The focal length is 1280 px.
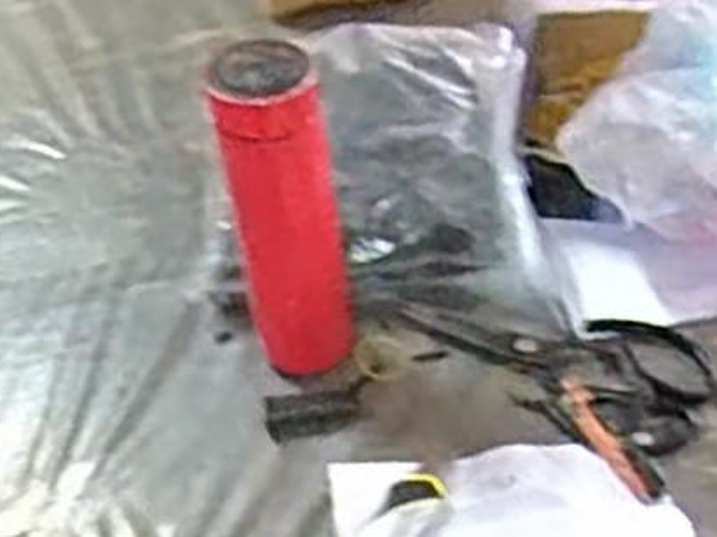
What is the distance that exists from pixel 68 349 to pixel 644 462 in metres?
0.406

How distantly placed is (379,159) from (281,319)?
0.518 ft

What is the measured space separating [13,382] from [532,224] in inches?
14.87

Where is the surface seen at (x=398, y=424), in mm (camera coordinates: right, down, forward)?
(27, 103, 836)

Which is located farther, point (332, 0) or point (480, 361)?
point (332, 0)

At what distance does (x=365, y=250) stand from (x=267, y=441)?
0.158 metres

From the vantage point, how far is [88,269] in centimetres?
97.4

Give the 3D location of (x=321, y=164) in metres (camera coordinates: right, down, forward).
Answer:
(-0.021, -0.061, 0.770)

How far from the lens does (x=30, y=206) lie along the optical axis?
1042 mm

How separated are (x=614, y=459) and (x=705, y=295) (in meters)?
0.185

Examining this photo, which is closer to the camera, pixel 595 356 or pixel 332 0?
pixel 595 356

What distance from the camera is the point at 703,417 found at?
0.814 meters

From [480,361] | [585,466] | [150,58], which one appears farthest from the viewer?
[150,58]

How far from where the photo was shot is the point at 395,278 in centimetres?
92.6

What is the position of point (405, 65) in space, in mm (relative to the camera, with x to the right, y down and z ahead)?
(38, -156, 1002)

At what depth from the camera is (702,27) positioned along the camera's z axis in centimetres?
86.9

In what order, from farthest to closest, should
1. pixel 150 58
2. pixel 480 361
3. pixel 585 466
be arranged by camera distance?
pixel 150 58 → pixel 480 361 → pixel 585 466

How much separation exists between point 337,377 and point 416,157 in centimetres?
17.9

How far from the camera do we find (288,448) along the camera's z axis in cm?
82.8

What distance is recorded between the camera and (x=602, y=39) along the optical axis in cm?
102.1

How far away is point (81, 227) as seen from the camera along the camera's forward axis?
1.016m

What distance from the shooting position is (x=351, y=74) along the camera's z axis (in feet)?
3.270
